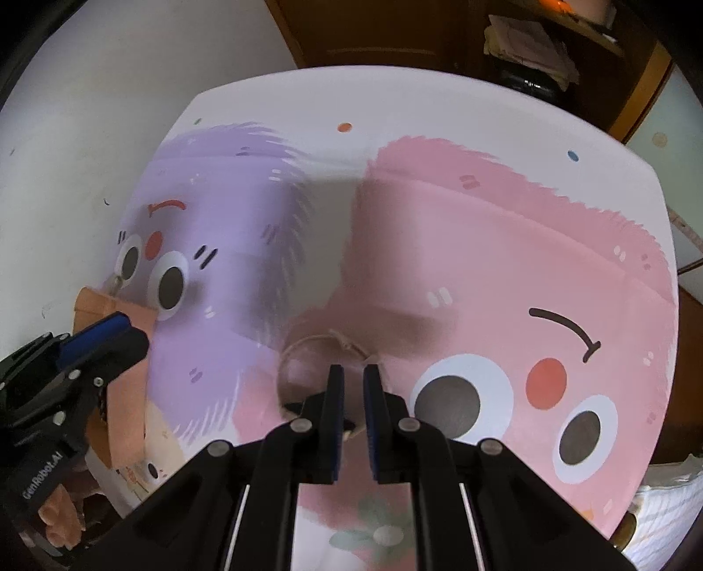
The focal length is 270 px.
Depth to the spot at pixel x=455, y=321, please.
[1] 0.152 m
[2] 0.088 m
[1] 0.152 m
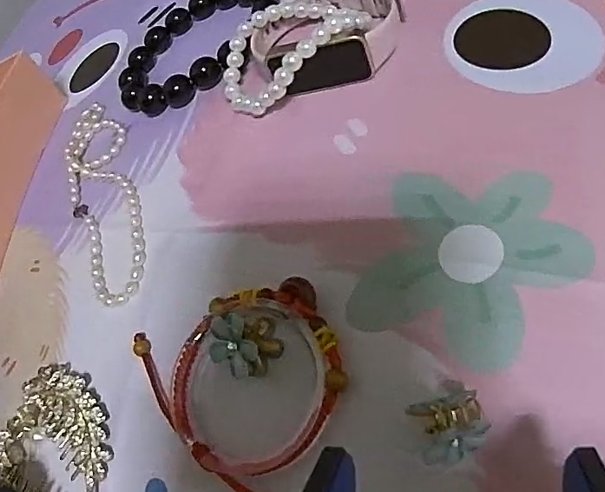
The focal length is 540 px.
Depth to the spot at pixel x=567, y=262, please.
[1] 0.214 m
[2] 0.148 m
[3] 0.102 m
[2] 0.148 m
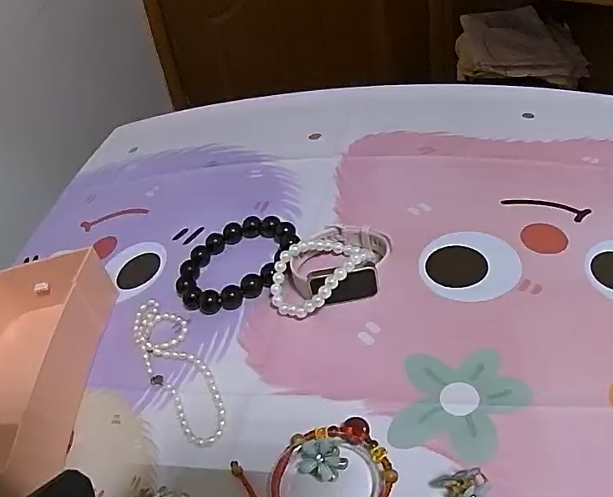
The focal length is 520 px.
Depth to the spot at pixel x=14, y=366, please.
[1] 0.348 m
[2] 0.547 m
[1] 0.348 m
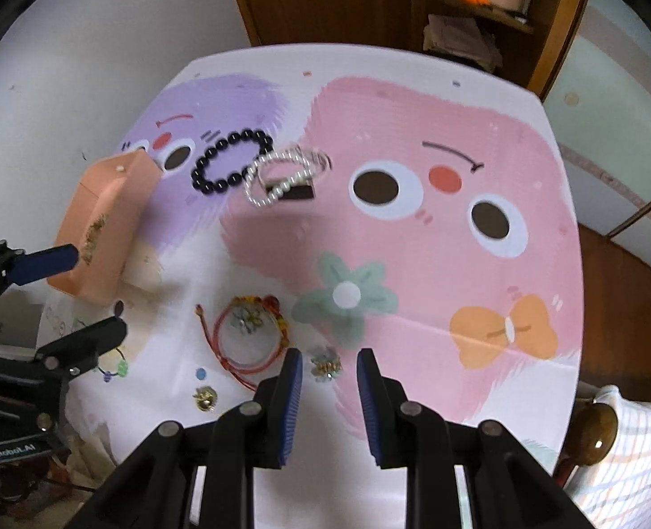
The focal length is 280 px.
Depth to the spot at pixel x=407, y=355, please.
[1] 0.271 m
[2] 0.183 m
[2] 0.183 m
